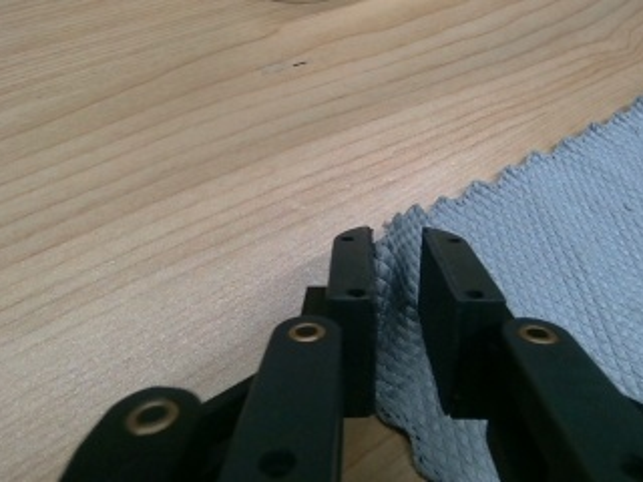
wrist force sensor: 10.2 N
Check which of the cloth near 609,250 and the spot at pixel 157,43 is farther from the camera. Use a full sentence.
Ranking the cloth near 609,250 and the spot at pixel 157,43 by depth, the farther comes out as the spot at pixel 157,43.
How distant is the cloth near 609,250 from the spot at pixel 272,169? Use a full sentence.
The spot at pixel 272,169 and the cloth near 609,250 sit about 9.5 centimeters from each other.
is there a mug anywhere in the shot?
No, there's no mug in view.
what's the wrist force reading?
The wrist force sensor reads 10.2 N.
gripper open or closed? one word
Open
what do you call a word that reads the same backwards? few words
A palindrome
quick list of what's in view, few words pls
Blue cloth, wooden surface, black gripper fingers
What is the direct line distance between the spot at pixel 302,31 and the spot at pixel 567,99? Use a full sentence.
From the spot at pixel 302,31 to the spot at pixel 567,99 it is 10.4 centimeters.
